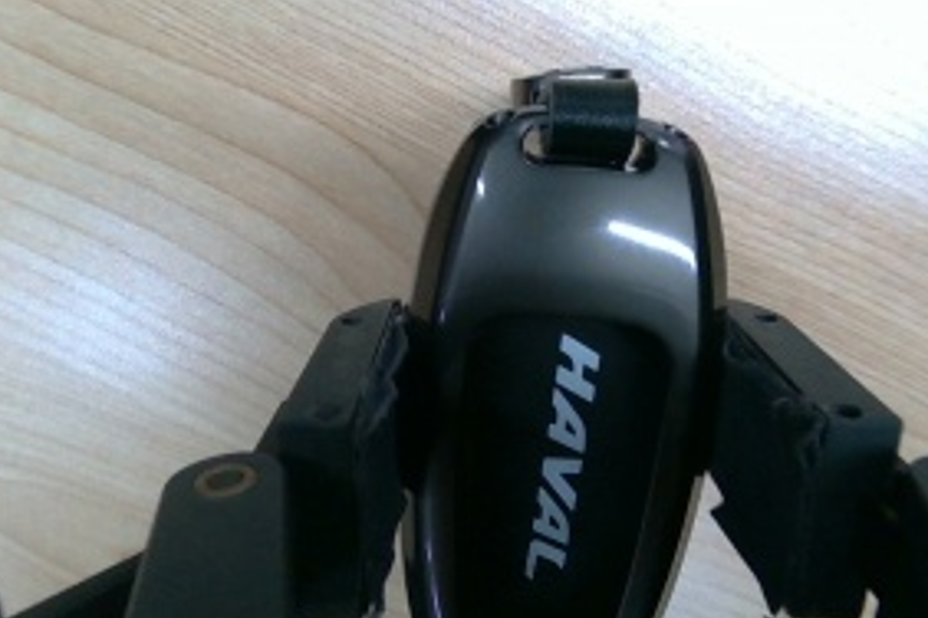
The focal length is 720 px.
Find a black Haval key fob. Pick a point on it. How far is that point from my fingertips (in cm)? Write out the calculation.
Where the fingertips would meet: pixel (545, 353), depth ~ 11.2 cm
Black Haval key fob: pixel (570, 271), depth ~ 8.5 cm
Forward = object depth - fingertip depth = 8.5 - 11.2 = -2.7 cm
Right of the fingertips ~ 0.1 cm
Down from the fingertips ~ -1.1 cm
Straight-line distance = sqrt(forward**2 + right**2 + down**2) = sqrt((-2.7)**2 + 0.1**2 + (-1.1)**2) = 2.9 cm
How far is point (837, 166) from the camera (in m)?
0.16
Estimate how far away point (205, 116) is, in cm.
16.5
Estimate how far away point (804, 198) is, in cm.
15.8
